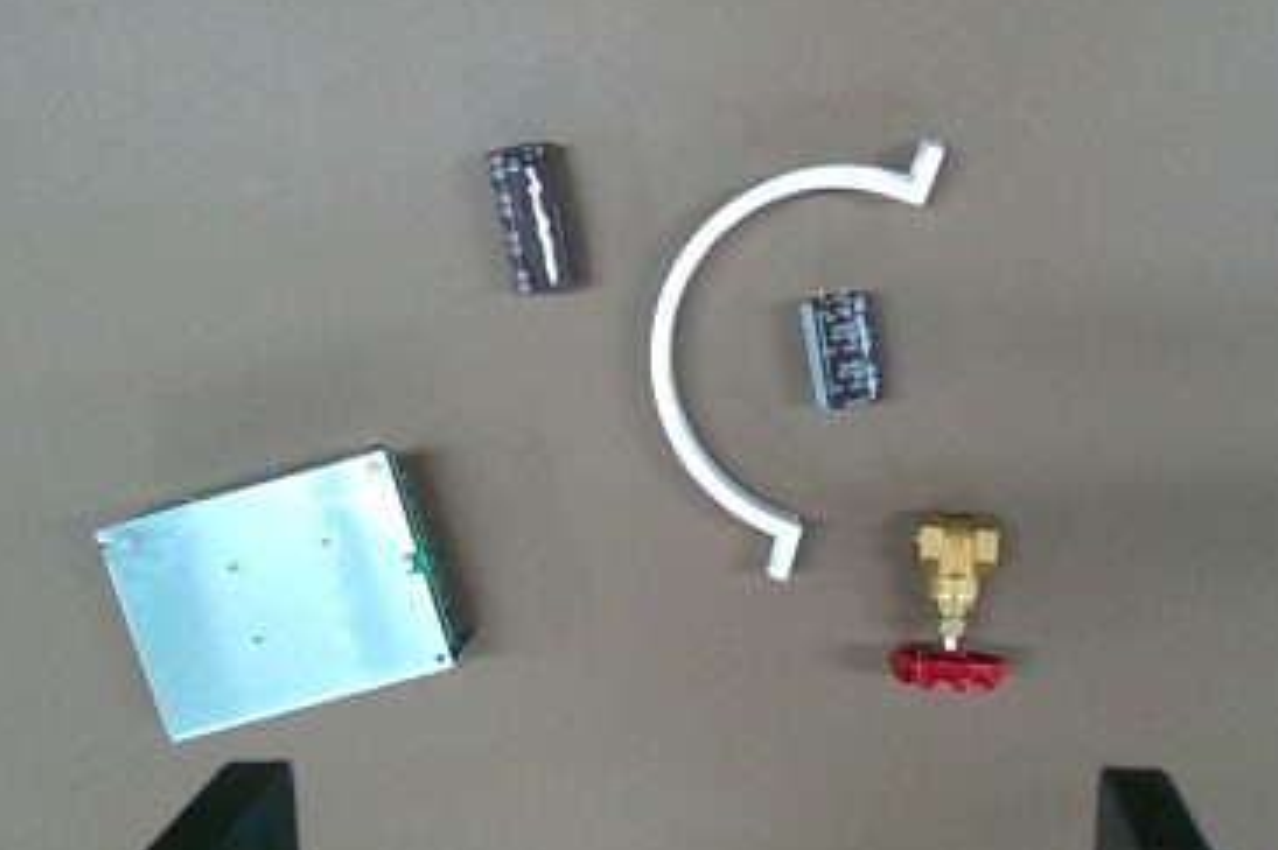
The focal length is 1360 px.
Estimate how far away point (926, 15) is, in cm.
58.3
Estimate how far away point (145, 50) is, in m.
0.582
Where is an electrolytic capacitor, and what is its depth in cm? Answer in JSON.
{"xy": [526, 173], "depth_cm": 56.8}
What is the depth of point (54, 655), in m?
0.615
